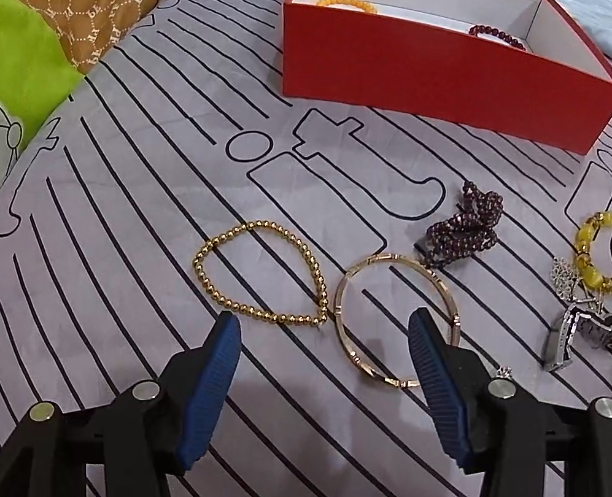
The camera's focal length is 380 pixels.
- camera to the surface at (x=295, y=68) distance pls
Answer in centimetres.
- I'd estimate 20.7cm.
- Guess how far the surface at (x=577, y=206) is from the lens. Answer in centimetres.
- The camera is 19.3cm from the surface at (x=577, y=206).
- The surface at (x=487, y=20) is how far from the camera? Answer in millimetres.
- About 298mm.
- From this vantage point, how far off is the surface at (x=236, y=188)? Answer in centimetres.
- Depth: 18.7cm.
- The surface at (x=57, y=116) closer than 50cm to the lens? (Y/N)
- Y.
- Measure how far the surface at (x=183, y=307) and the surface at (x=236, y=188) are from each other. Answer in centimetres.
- That's roughly 6.7cm.
